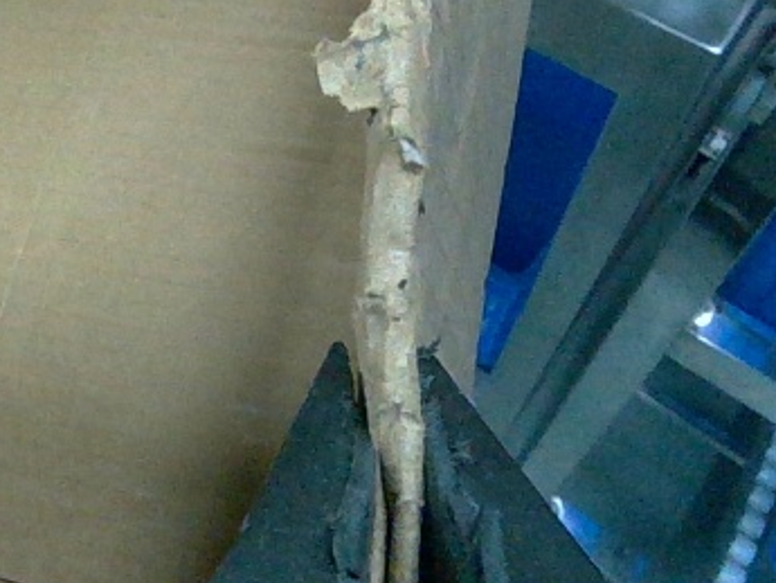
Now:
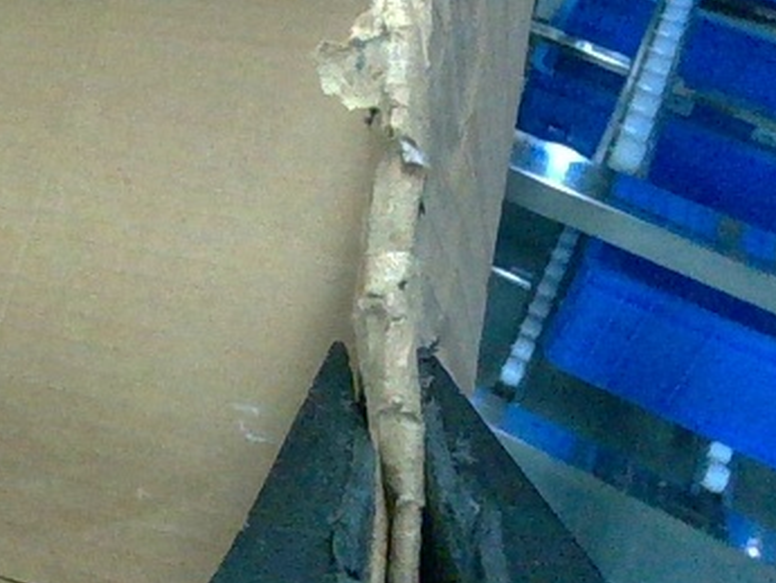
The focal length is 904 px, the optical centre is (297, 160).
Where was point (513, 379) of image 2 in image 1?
[722, 578]
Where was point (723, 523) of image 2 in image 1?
out of view
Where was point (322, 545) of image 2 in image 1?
on the gripper
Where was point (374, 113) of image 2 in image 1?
moved
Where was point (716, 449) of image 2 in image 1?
out of view
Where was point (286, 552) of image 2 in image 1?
on the gripper
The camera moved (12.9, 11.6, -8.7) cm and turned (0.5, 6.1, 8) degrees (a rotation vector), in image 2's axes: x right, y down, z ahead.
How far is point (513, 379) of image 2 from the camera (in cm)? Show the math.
In image 1: (722, 578)
Lens distortion: small
With the camera's turn undone = (722, 578) rotated by (-0.5, -6.1, -8) degrees = (663, 514)
Shift in x = 663 - 513 = 150 px
Pixels from centre = 663 - 297 = 366 px
Depth = (focal length · move right - pixels from centre · move ahead) / shift = (904 · 12.9 - 366 · (-8.7)) / 150 = (11661.6 - (-3184.2)) / 150 = 14845.8 / 150 = 99.0 cm
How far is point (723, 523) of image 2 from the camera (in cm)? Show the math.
In image 1: out of view, so can't triangulate
Estimated depth ≈ 89.6 cm
